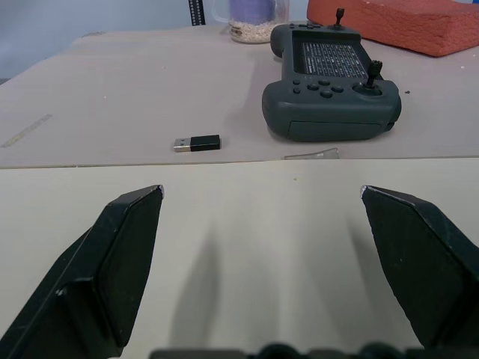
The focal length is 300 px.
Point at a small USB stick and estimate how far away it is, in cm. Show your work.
Position in the image: (197, 143)
Endpoints: (173, 146), (220, 142)
Apparent span = √((220 − 173)² + (146 − 142)²) = 47 px
Actual span ≈ 3.5 cm
Depth = focal length × actual span ÷ apparent span = 300 × 3.5 ÷ 47 = 22.3 cm
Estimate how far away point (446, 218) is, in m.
0.071
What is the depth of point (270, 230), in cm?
15.0
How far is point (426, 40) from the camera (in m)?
0.331
